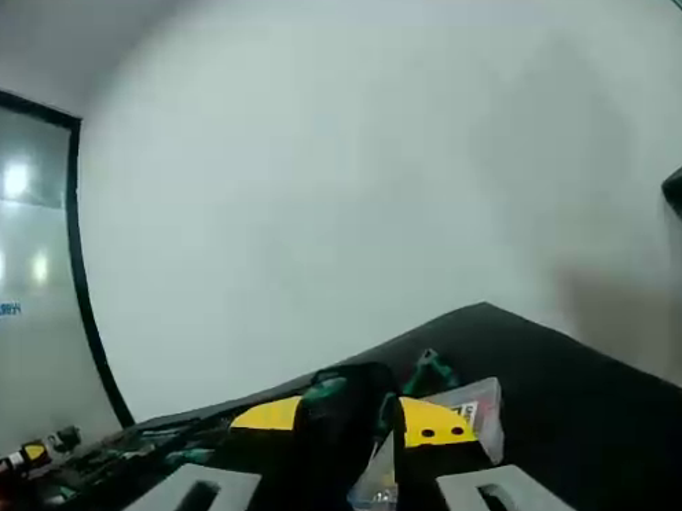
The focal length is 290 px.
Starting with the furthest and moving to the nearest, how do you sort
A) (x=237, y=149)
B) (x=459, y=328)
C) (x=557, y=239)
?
(x=237, y=149)
(x=557, y=239)
(x=459, y=328)

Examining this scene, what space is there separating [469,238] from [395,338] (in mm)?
256

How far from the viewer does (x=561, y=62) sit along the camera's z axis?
1.589 ft

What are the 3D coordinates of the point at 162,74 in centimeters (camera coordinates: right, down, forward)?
(-70.4, -71.4, 81.7)

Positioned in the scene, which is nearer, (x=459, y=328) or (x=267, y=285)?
(x=459, y=328)

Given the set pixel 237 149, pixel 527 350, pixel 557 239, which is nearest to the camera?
pixel 527 350

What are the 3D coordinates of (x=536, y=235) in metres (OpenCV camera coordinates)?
(0.419, -0.047, 0.522)

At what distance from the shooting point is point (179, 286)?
2.380 feet

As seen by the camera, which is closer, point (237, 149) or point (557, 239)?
point (557, 239)

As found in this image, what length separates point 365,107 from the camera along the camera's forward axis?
0.622 meters

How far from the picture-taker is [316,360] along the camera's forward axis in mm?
626

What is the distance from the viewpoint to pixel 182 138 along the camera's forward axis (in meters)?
0.754

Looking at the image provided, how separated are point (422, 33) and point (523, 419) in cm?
84.6

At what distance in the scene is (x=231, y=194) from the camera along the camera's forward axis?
2.275 feet

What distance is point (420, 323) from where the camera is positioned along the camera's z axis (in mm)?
577

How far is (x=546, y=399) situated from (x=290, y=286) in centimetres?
56.8

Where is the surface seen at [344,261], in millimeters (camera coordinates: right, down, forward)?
(7, 13, 619)

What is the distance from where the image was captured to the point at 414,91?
594 millimetres

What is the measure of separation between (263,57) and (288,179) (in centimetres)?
43.7

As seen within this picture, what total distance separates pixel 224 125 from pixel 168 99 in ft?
1.161

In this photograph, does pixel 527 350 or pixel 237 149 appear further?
pixel 237 149

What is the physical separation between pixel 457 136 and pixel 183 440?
2.472 feet

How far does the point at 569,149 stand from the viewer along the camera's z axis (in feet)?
1.626
